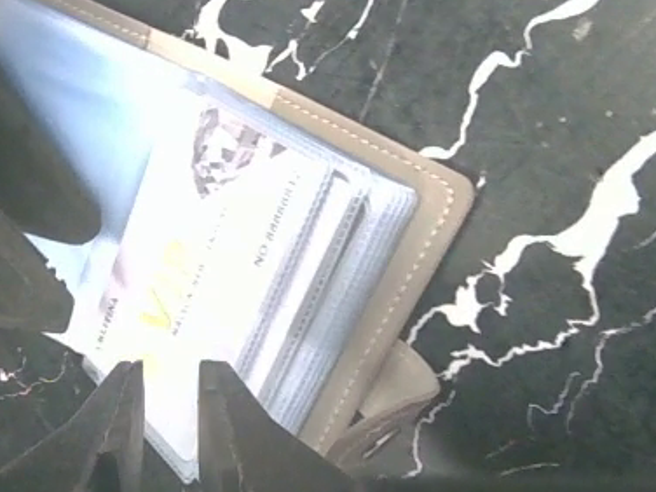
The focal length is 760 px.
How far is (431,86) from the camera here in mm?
184

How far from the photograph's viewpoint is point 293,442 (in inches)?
3.86

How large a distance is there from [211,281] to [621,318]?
0.09 metres

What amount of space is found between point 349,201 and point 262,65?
0.166ft

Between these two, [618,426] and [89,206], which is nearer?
[618,426]

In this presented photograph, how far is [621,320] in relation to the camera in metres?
0.17

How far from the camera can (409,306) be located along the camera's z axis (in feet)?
0.61

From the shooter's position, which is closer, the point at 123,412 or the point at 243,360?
the point at 123,412

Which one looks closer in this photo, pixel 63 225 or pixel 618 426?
pixel 618 426

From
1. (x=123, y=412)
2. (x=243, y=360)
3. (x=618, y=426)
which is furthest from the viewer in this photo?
(x=243, y=360)

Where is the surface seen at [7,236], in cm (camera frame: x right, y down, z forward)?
(-7.4, -0.2, 16.7)

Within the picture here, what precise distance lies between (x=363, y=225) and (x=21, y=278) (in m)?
0.08

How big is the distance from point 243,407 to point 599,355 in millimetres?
91

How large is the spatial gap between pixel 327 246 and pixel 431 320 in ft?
0.10

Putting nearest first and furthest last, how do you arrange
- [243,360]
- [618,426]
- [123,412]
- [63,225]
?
[123,412]
[618,426]
[243,360]
[63,225]

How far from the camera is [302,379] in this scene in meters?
0.19

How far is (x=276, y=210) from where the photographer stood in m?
0.18

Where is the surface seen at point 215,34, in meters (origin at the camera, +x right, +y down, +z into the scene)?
(-0.032, -0.059, 0.210)

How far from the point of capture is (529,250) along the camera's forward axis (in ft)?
0.58

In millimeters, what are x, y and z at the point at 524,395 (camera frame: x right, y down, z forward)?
(42, 33, 178)

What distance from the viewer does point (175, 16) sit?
216 millimetres

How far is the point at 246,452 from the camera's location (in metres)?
0.09

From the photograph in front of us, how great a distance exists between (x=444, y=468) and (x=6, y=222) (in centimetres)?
11.9
